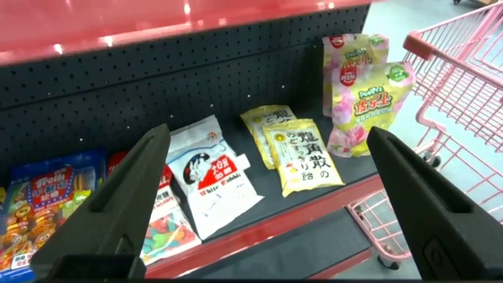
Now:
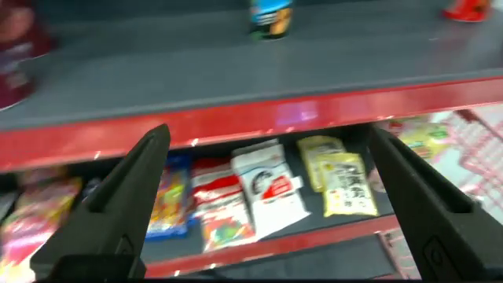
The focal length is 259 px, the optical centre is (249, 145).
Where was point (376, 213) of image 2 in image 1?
[342, 181]
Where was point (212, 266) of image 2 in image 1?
out of view
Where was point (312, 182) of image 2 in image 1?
[263, 158]
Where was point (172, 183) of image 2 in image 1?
[75, 189]
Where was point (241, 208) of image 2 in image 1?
[171, 206]
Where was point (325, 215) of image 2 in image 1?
[284, 194]
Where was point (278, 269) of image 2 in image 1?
[245, 270]
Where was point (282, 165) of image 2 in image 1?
[221, 143]
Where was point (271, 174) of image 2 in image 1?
[209, 155]
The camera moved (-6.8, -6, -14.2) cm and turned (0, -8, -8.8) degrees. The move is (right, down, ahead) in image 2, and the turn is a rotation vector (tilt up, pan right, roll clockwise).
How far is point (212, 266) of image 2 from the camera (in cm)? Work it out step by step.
In image 1: out of view, so can't triangulate
Depth by eye ~ 59.9 cm
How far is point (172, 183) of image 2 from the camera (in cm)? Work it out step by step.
In image 1: (75, 189)
Lens distortion: small
Corrected for the turn = (75, 189) rotated by (0, 8, 8.8) degrees = (119, 163)
Disparity in x = 119 - 172 = -53 px
Pixels from centre = 119 - 249 = -130 px
Depth = (focal length * move right - pixels from centre * move ahead) / disparity = (259 * (-6.8) - (-130) * (-14.2)) / (-53) = (-1761.2 - 1846) / (-53) = -3607.2 / (-53) = 68.1 cm
